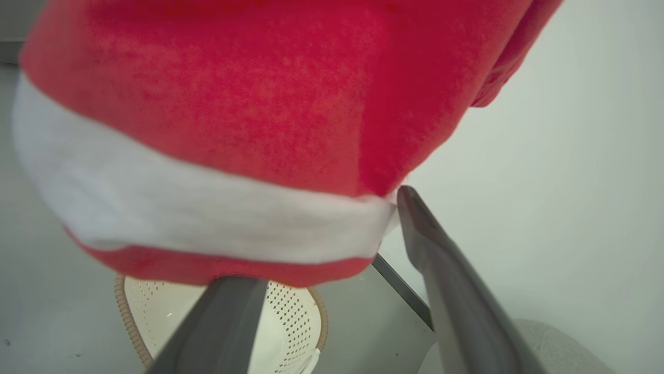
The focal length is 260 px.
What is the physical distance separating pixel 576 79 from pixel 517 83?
0.230 feet

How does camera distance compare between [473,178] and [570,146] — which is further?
[473,178]

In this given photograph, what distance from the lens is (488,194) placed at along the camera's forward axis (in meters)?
0.454

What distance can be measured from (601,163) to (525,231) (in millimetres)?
144

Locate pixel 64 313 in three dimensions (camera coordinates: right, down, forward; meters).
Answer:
(-0.461, 0.221, 0.421)

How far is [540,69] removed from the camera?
1.201 feet

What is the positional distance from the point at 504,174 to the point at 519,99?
12.0cm

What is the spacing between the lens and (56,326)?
1.328 ft

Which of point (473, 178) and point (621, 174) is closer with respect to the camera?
point (621, 174)

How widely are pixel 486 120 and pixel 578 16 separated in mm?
169

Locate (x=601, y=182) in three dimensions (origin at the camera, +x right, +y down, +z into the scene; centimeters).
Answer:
(37.6, -0.4, 34.7)

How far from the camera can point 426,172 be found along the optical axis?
1.714ft

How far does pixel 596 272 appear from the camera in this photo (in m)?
0.371

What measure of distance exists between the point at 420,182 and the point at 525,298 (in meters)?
0.275

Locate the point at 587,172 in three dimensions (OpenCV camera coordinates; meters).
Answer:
(0.364, -0.018, 0.356)

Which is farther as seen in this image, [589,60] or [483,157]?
[483,157]

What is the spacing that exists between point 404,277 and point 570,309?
0.950 ft

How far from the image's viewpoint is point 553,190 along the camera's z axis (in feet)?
1.275

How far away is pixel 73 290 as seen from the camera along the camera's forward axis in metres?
0.449

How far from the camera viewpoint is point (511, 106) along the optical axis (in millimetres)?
402

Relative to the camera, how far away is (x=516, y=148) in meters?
0.411
